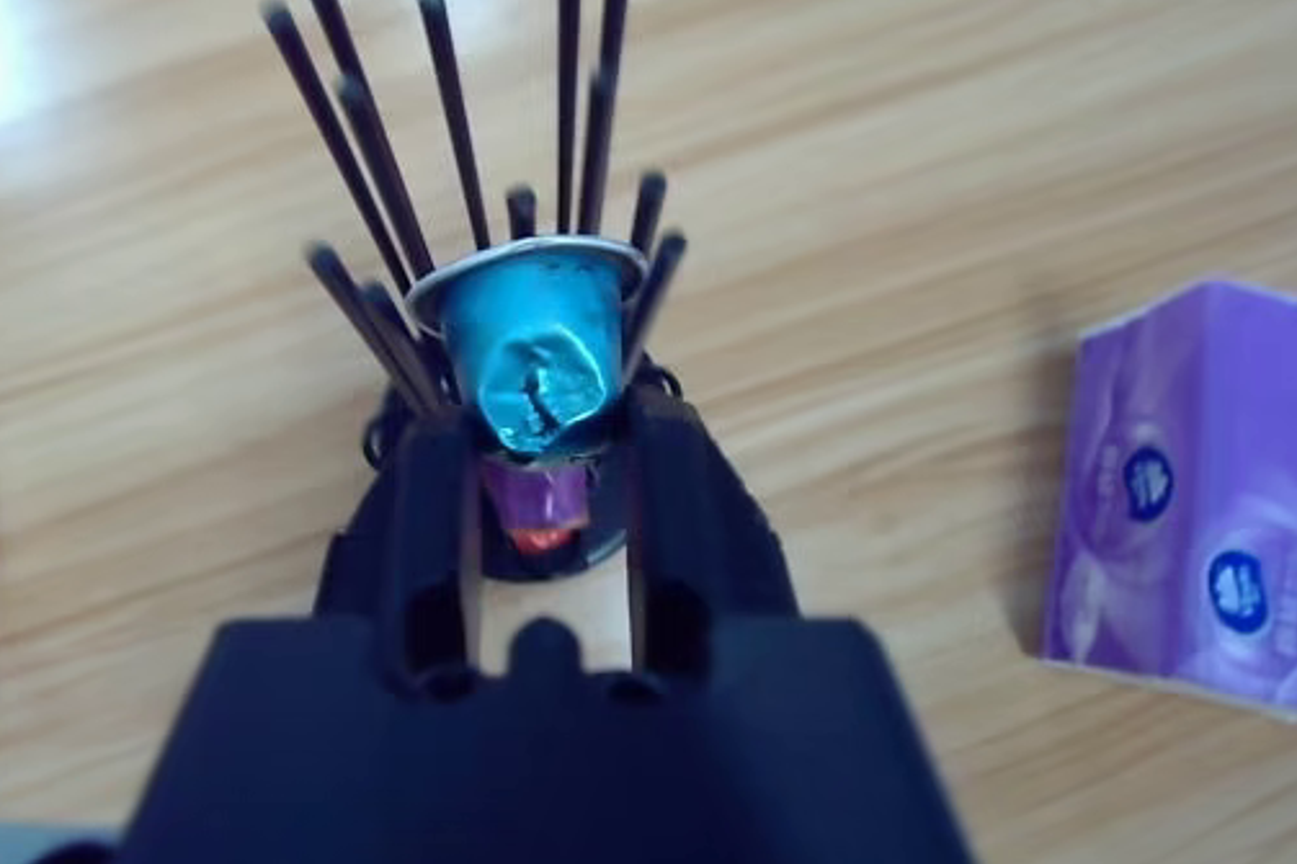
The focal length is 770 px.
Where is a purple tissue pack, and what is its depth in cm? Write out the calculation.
Location: (1215, 496)
Edge pixels: (1190, 686), (1237, 284)
Apparent span = √((1237 - 1190)² + (686 - 284)²) = 405 px
Physical span ≈ 12.0 cm
Distance = focal length × physical span / apparent span = 770 × 12.0 / 405 = 22.8 cm
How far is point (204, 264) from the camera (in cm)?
30.4
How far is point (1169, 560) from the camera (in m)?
0.220
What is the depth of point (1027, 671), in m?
0.274
